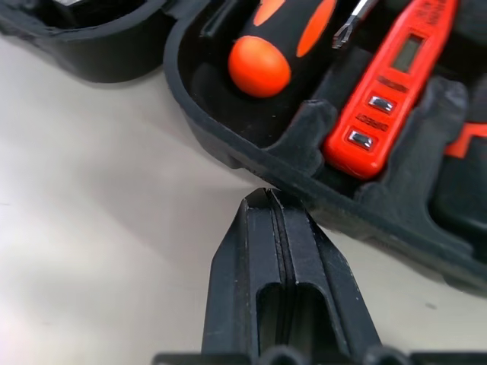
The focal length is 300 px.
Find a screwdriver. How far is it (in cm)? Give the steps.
Location: (284, 30)
Endpoints: (249, 20), (306, 56)
Apparent size = √((306 - 249)² + (56 - 20)²) = 67 px
Real size ≈ 2.2 cm
Depth = focal length · real size / apparent size = 300 · 2.2 / 67 = 9.9 cm
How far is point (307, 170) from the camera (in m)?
0.084
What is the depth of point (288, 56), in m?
0.096
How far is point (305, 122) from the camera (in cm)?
9.0
